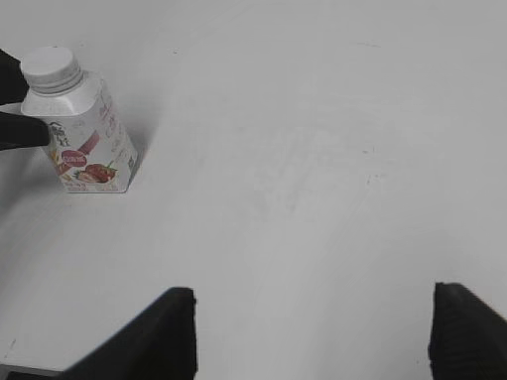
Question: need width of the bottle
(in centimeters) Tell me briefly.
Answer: Looks like 5.6 cm.

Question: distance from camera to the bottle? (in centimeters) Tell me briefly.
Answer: 39.0 cm from the camera.

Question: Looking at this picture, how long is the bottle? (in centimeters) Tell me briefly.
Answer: Probably 12.8 cm.

